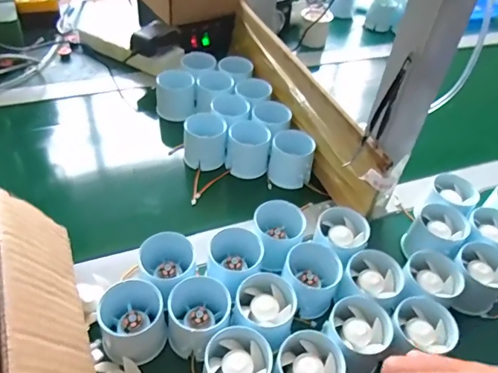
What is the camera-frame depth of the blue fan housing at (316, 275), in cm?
41.2
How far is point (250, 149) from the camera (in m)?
0.53
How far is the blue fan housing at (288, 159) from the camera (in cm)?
54.4
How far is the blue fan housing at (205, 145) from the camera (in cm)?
54.7
